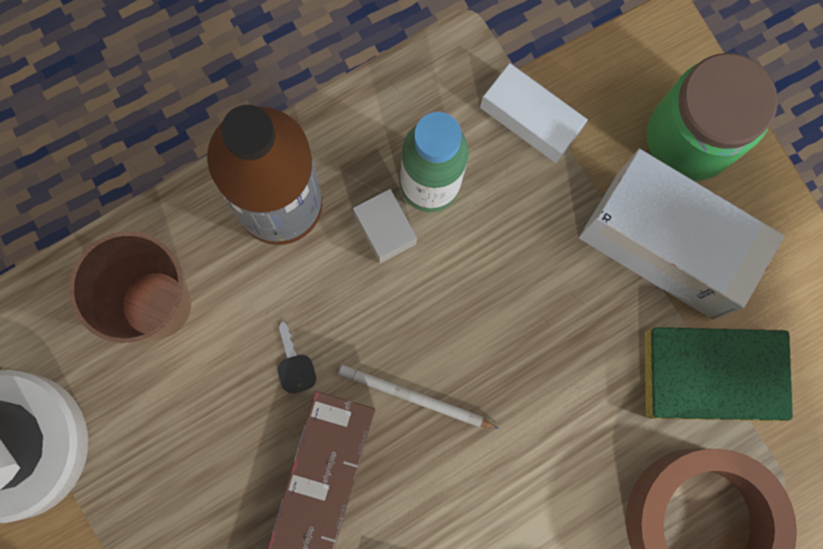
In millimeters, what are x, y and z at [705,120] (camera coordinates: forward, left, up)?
(702, -199, 104)

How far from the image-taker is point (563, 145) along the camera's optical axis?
765 mm

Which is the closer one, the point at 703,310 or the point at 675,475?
the point at 675,475

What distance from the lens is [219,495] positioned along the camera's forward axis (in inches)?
29.36

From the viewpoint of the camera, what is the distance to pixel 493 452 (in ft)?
2.478

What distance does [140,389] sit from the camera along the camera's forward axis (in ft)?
2.483

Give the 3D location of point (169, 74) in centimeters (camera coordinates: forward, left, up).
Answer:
(162.1, 37.8, 31.3)

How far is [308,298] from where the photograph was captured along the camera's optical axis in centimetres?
77.1

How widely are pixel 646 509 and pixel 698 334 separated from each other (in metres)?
0.132

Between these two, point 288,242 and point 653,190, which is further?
point 288,242

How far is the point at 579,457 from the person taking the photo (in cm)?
75.6

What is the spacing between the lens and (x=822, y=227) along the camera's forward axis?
2.594 feet

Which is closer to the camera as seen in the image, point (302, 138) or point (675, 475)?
point (302, 138)

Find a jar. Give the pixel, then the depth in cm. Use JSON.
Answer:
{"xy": [712, 116], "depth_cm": 70.3}

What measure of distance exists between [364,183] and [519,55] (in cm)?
92.1

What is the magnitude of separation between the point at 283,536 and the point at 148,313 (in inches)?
7.54

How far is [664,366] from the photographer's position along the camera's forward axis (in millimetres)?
742

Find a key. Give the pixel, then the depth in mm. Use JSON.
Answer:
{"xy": [294, 366], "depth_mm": 758}

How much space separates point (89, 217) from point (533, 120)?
1000 millimetres
